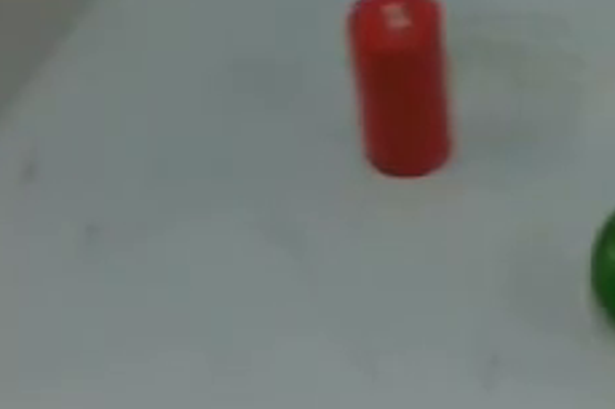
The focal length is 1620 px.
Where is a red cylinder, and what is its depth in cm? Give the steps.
Location: (397, 20)
Edges: (358, 83), (446, 76)
Span in pixels = √((446 − 358)² + (83 − 76)²) = 88 px
Actual span ≈ 2.7 cm
Distance from the camera = focal length × actual span ÷ span in pixels = 1620 × 2.7 ÷ 88 = 49.7 cm
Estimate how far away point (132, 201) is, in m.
0.530
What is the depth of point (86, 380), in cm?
48.4
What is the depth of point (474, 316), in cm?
49.1
